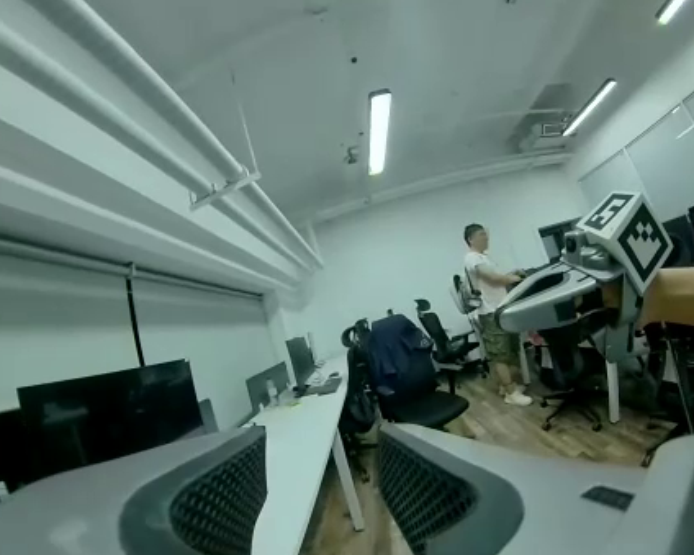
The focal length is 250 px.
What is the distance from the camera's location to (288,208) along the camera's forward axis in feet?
12.857

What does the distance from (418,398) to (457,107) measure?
3.462 m

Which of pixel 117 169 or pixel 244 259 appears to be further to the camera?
pixel 244 259

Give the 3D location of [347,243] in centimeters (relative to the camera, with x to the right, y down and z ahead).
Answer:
(1.6, -53.5, 384.1)

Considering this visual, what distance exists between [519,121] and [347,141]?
290.0 cm

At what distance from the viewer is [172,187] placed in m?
1.172

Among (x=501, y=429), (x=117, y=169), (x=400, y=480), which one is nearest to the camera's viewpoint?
(x=400, y=480)

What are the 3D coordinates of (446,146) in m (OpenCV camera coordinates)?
(1.560, -2.063, 3.625)

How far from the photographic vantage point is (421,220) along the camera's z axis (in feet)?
12.630

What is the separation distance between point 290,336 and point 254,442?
9.314ft

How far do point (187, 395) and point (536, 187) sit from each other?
551.3cm

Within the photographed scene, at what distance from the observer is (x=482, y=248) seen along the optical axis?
2.328 metres

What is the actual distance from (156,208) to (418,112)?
3.071 m

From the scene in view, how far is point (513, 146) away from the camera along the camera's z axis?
3886mm

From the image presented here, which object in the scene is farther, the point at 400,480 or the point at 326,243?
the point at 326,243

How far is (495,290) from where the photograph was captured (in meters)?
2.185

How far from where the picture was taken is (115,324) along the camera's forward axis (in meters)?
0.865

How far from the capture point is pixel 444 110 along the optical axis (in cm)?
286.8

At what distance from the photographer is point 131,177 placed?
86.3 centimetres

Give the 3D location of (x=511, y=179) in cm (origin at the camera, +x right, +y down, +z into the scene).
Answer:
(290.8, -177.9, 393.8)

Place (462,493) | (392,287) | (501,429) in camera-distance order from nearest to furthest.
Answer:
(462,493) → (501,429) → (392,287)

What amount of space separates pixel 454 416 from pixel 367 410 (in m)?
0.674

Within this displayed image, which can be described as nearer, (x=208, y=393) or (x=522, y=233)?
(x=208, y=393)
